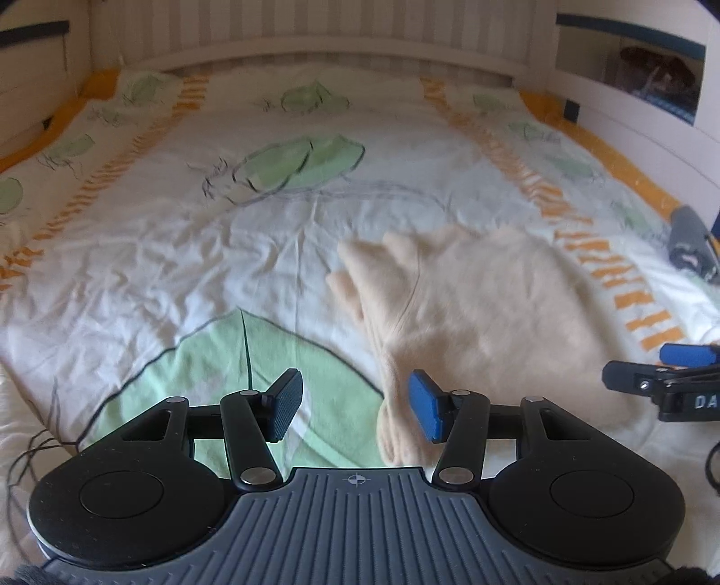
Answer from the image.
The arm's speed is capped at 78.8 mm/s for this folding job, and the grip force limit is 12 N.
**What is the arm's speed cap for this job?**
The arm's speed is capped at 78.8 mm/s.

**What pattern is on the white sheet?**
Green leaves and orange stripes

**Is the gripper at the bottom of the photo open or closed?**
The gripper is open.

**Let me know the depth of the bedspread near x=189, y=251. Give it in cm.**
It's roughly 33 centimeters from the lens.

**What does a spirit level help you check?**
Whether a surface is level or plumb

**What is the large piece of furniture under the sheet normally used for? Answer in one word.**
Sleeping

